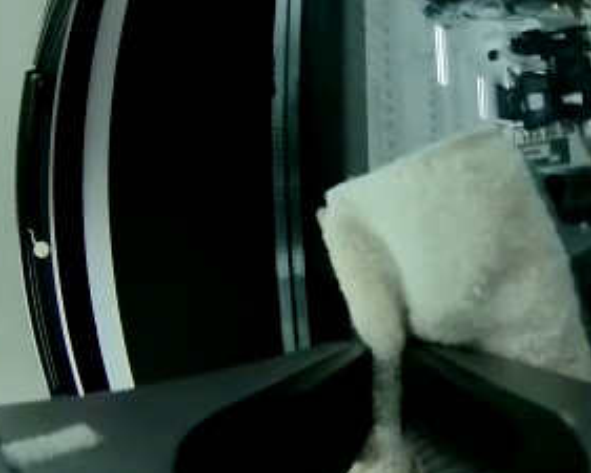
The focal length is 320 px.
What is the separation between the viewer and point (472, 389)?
0.067 meters

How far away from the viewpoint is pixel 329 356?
0.092 meters

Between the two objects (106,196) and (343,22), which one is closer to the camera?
(106,196)

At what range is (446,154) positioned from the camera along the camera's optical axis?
0.089m

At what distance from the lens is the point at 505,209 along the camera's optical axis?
83 millimetres

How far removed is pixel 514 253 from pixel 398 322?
0.044 meters

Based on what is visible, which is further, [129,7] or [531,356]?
[129,7]

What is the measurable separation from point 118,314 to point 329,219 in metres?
0.098

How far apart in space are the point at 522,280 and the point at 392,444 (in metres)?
0.075

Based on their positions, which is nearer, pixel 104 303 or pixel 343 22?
pixel 104 303

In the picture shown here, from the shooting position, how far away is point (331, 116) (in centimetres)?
21.0

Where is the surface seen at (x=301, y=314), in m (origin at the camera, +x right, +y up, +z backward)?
(0.003, -0.048, -0.201)

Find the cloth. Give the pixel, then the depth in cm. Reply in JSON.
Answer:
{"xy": [453, 257], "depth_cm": 9.1}

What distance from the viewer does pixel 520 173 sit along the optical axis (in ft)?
0.268

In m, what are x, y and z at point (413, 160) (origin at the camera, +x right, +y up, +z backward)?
(0.037, 0.024, -0.095)

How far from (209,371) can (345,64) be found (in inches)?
8.61

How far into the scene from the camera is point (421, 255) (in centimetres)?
9.6

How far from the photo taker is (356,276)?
106mm
